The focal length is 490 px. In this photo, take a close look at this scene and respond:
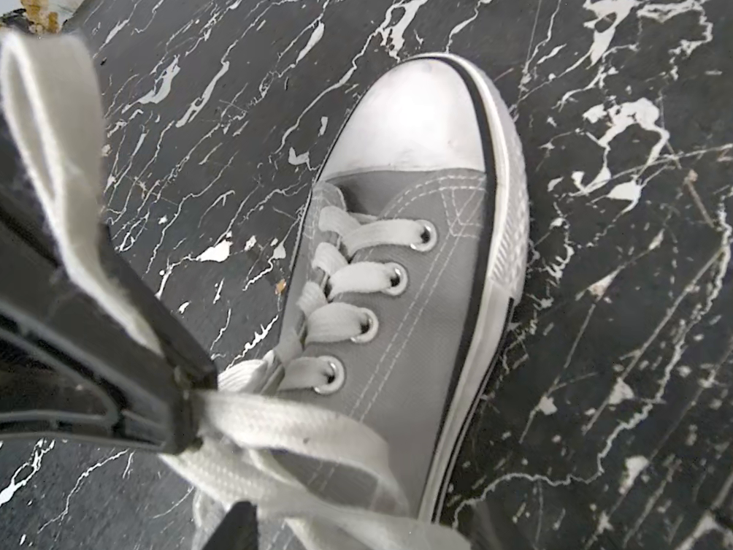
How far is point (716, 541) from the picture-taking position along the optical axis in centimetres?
13.0

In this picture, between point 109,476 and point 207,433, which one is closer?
point 207,433

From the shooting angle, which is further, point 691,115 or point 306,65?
point 306,65

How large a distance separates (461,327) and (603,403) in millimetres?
49

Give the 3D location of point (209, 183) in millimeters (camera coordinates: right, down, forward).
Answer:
(-90, -50, 280)

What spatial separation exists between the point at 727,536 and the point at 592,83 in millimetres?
146

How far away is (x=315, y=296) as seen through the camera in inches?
6.70

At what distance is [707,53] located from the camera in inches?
6.80

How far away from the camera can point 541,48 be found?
8.10 inches

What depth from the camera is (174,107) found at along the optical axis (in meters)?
0.33

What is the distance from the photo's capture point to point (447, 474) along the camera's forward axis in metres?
0.16

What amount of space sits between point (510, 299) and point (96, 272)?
124 millimetres

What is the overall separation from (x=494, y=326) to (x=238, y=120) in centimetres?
20.3

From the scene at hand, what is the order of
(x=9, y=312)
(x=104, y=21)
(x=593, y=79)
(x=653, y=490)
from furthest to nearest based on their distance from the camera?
(x=104, y=21) > (x=593, y=79) > (x=653, y=490) > (x=9, y=312)

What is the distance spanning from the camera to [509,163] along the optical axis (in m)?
0.17

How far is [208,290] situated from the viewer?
0.819 ft

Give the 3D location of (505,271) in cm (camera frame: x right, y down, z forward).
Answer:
(4.5, -0.2, 16.0)

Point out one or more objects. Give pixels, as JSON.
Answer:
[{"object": "free strand", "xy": [415, 539]}]
